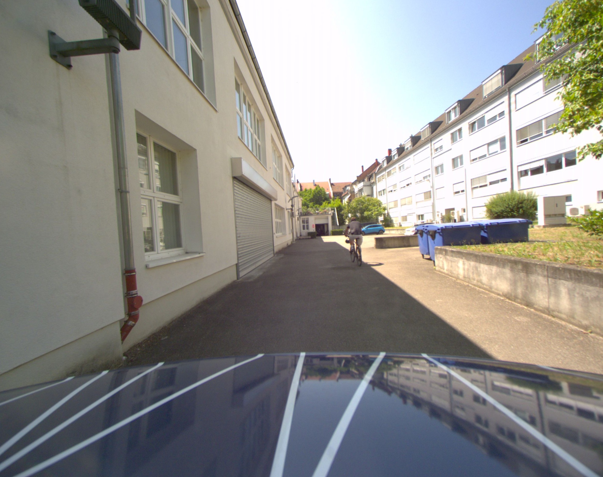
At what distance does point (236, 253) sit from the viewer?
733 cm

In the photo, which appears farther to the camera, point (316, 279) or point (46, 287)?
point (316, 279)

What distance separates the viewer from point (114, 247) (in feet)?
9.45

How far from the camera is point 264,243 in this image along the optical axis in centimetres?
1138

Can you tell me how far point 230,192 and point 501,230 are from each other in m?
7.81

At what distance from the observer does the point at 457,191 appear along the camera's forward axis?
28565 mm

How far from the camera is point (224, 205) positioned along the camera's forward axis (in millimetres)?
6626

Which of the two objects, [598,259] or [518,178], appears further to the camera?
[518,178]

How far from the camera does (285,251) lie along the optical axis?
16.1 m

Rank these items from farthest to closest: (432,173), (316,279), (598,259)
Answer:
(432,173), (316,279), (598,259)

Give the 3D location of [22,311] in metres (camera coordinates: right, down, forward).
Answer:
(-2.28, 0.59, 1.95)

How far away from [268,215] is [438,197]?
1110 inches

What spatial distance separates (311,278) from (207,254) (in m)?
3.28

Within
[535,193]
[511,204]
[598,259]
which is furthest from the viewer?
[535,193]

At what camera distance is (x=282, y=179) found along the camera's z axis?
19132mm

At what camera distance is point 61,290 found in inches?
88.7

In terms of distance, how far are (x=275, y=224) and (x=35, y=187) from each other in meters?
14.7

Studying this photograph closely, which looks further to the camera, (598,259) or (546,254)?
(546,254)

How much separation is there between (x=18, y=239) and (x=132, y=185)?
1645mm

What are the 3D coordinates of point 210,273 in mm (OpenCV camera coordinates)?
(-2140, 804, 5542)

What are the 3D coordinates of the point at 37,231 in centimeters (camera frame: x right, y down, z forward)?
(-232, -6, 209)

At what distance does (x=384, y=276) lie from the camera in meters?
7.10

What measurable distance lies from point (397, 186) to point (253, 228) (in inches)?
1587
